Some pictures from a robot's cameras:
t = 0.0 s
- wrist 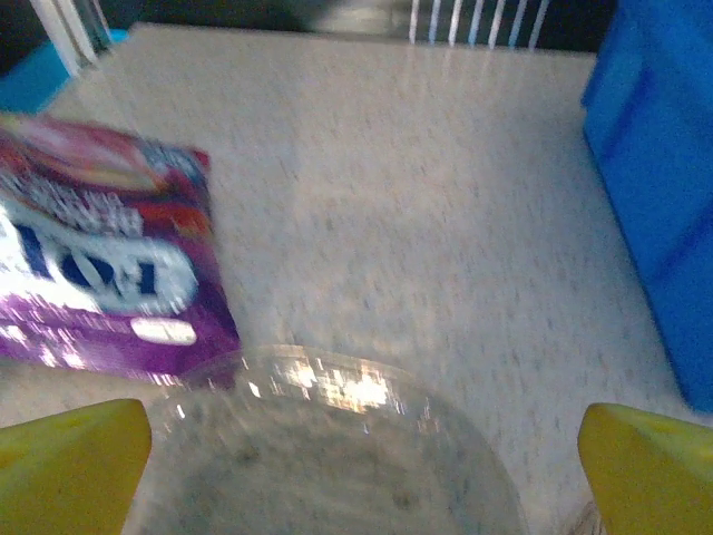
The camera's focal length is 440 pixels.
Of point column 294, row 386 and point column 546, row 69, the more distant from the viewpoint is point column 546, row 69.
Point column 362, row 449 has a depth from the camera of 17.0 cm.
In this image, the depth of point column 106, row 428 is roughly 8.0 cm.
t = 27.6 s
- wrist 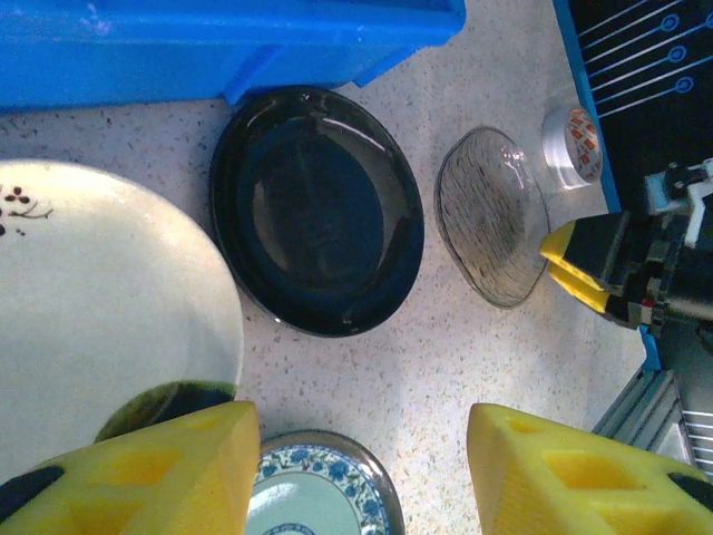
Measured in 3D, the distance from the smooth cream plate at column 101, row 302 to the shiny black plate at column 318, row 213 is 12.7 cm.
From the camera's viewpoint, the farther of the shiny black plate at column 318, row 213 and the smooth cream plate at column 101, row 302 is the shiny black plate.
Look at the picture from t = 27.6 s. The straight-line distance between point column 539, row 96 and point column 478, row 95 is 11.7 cm.
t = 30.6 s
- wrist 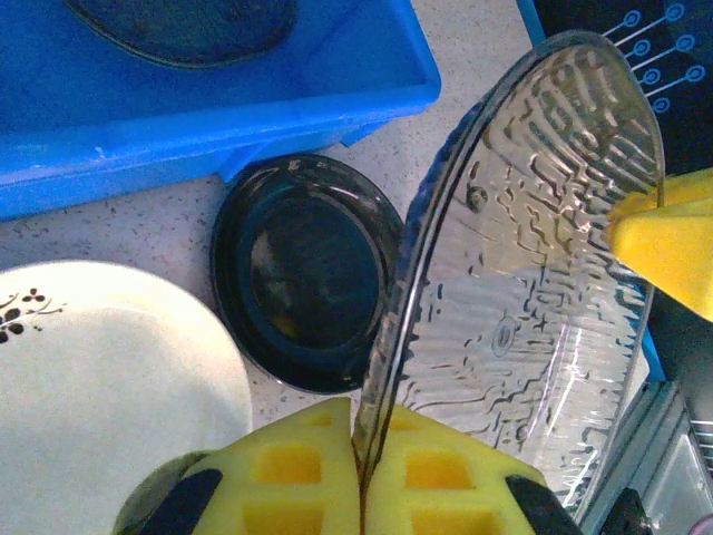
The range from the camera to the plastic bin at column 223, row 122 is 15.7 cm.
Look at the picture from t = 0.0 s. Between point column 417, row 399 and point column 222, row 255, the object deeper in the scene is point column 222, row 255.
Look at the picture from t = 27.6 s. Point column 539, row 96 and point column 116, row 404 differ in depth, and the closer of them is point column 116, row 404.
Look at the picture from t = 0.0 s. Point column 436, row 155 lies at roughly 29.0 cm from the camera.
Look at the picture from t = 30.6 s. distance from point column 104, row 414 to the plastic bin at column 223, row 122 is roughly 14.6 cm
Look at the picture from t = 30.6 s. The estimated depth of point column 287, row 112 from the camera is 17.6 cm.
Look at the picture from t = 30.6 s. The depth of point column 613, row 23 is 53.3 cm.
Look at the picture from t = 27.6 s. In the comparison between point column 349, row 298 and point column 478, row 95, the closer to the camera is point column 349, row 298.
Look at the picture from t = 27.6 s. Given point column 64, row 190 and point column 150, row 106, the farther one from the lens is point column 150, row 106.
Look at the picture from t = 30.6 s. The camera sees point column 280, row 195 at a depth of 26.7 cm.
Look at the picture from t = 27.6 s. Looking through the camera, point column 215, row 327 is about 21.5 cm away.
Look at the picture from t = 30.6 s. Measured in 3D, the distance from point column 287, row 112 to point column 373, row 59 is 10.8 cm.
